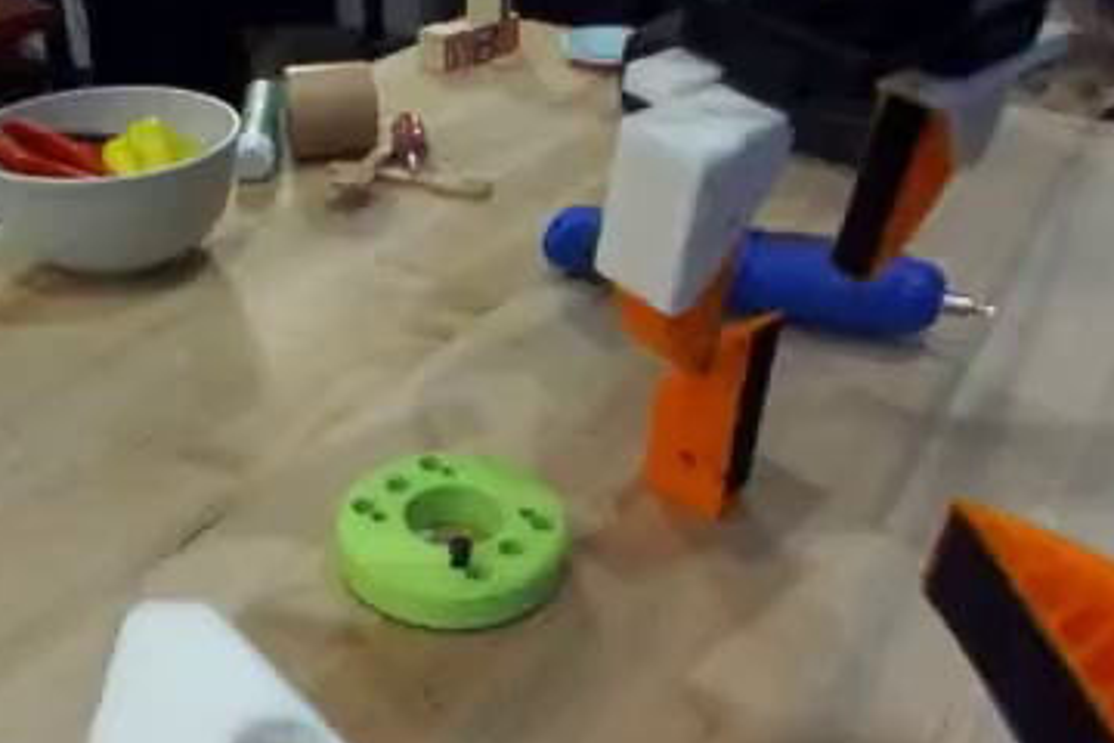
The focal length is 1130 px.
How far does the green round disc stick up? It's 2.6 centimetres tall.
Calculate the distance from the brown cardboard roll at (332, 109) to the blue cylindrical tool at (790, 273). approx 34.1 centimetres
